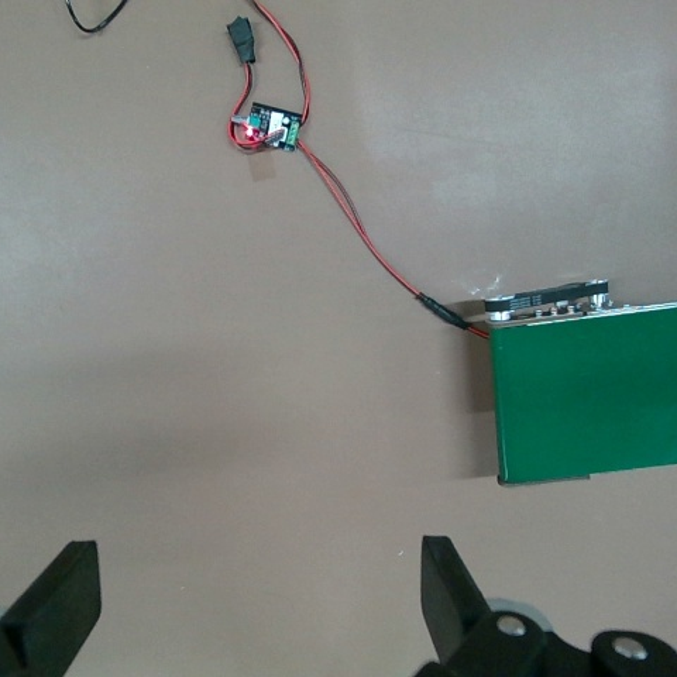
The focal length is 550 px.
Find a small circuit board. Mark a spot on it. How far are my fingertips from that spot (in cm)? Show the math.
Where the fingertips would meet: pixel (263, 551), depth ≈ 16.4 cm
Small circuit board: pixel (275, 123), depth ≈ 51.7 cm
Ahead = object depth - fingertip depth = 51.7 - 16.4 = 35.3 cm
Right of the fingertips ≈ -1.1 cm
Down from the fingertips ≈ -27.2 cm
Straight-line distance = √(ahead² + right² + down²) = √(35.3² + (-1.1)² + (-27.2)²) = 44.6 cm
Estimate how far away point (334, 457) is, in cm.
58.3
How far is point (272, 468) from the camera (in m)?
0.587
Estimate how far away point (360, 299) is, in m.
0.553
